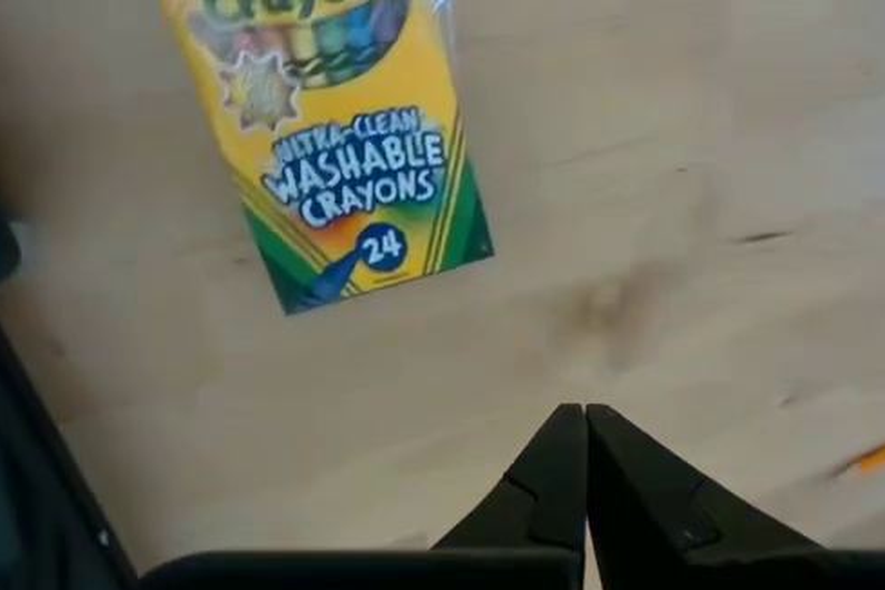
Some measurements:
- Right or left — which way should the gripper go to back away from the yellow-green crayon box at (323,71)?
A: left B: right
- B
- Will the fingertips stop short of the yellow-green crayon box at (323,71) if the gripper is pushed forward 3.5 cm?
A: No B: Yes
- B
